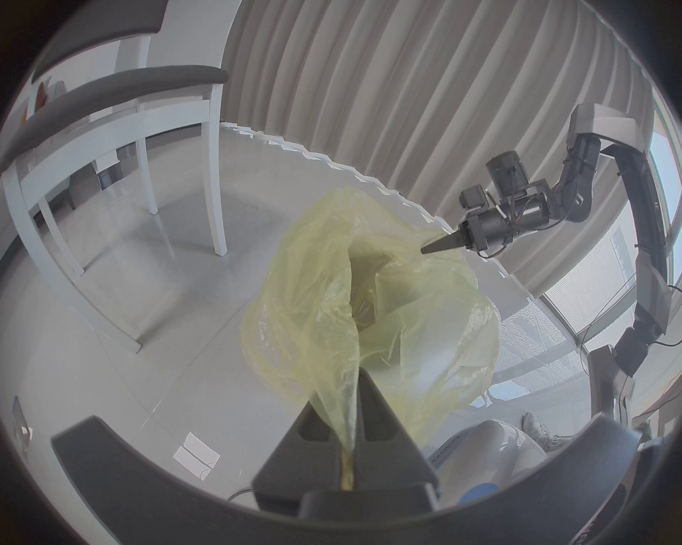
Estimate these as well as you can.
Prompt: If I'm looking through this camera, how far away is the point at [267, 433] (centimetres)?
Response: I'd estimate 26.8 centimeters.

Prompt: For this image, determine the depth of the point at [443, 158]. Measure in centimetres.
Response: It's roughly 96.1 centimeters from the lens.

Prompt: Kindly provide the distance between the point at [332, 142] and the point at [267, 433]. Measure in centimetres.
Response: The distance is about 159.7 centimeters.

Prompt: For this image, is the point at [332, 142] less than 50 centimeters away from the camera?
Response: No.

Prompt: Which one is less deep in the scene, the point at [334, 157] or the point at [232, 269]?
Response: The point at [232, 269] sits closer.

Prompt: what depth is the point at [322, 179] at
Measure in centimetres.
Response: 103.7 centimeters.

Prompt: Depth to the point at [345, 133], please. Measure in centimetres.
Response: 109.1 centimeters from the camera.

